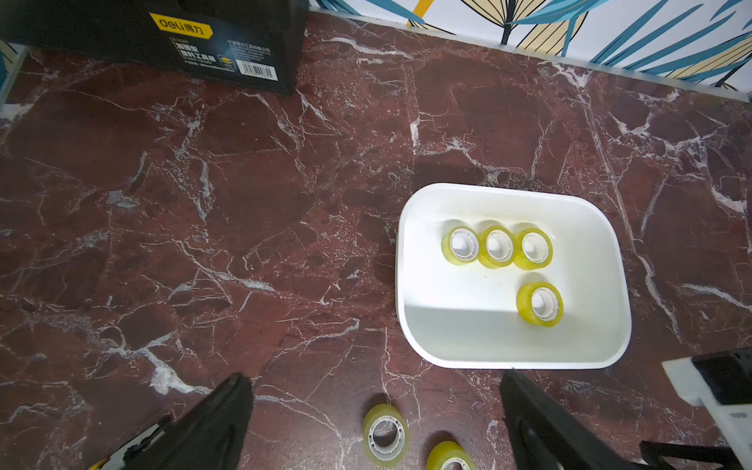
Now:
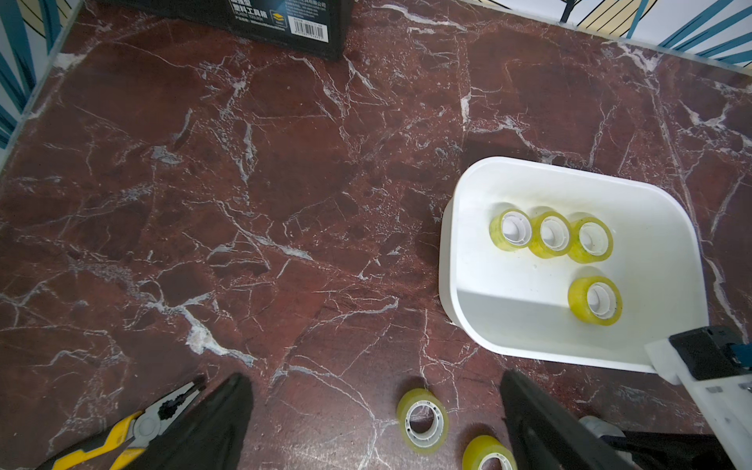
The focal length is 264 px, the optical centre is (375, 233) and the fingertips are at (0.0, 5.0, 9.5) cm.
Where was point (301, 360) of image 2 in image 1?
[267, 390]
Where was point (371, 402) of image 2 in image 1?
[337, 422]
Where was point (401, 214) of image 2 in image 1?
[358, 238]
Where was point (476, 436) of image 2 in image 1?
[437, 443]
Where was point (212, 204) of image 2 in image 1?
[171, 245]
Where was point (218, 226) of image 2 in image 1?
[178, 266]
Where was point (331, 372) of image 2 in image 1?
[296, 398]
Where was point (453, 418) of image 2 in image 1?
[416, 428]
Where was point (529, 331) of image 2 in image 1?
[479, 339]
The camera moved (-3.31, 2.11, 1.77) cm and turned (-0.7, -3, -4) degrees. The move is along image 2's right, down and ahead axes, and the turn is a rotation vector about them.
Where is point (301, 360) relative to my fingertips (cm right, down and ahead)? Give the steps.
Same point in image 1: (267, 390)
Lens distortion: small
Without the rotation = (267, 390) rotated by (0.7, 3, 4) degrees = (273, 375)
Parallax in x = 273 - 301 = -28 px
Pixels from centre = 273 - 375 = -102 px
Depth = (focal length * move right - pixels from centre * move ahead) / parallax = (264 * (-3.31) - (-102) * 1.77) / (-28) = (-873.84 - (-180.54)) / (-28) = -693.3 / (-28) = 24.8 cm
Right of the camera ≈ -7.0 cm
Down from the camera ≈ 11.2 cm
Offset = (right, down, depth) - fingertips = (-7.0, 11.2, 24.8) - (0.0, 5.0, 9.5) = (-7.0, 6.2, 15.3) cm
Between the fingers? no
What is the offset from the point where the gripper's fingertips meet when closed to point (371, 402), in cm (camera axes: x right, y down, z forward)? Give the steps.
Same point in image 1: (337, 422)
Lens distortion: small
Without the rotation = (337, 422) rotated by (0.7, 3, 4) degrees = (339, 413)
Parallax in x = 339 - 371 = -32 px
Pixels from centre = 339 - 375 = -36 px
Depth = (focal length * move right - pixels from centre * move ahead) / parallax = (264 * (-3.31) - (-36) * 1.77) / (-32) = (-873.84 - (-63.72)) / (-32) = -810.12 / (-32) = 25.3 cm
Right of the camera ≈ -0.4 cm
Down from the camera ≈ 15.2 cm
Offset = (right, down, depth) - fingertips = (-0.4, 15.2, 25.3) - (0.0, 5.0, 9.5) = (-0.4, 10.2, 15.8) cm
Between the fingers? no
